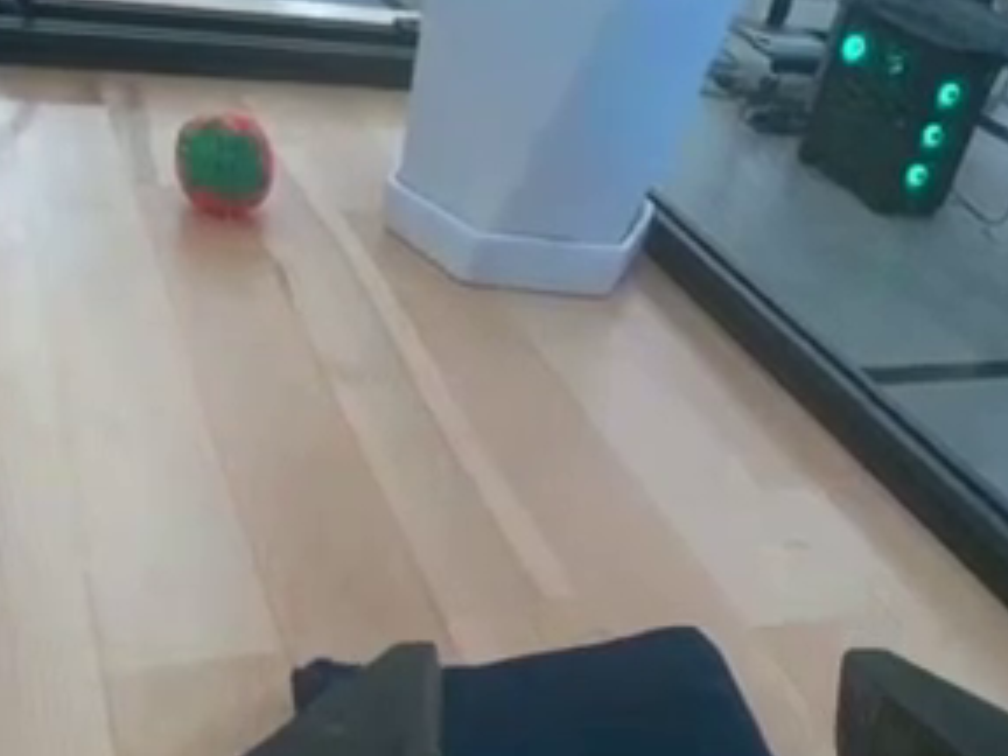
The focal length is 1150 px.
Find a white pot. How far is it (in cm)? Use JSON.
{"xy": [572, 47], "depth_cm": 45.0}
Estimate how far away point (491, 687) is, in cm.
28.8
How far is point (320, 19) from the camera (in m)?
0.737
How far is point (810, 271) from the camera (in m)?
2.753
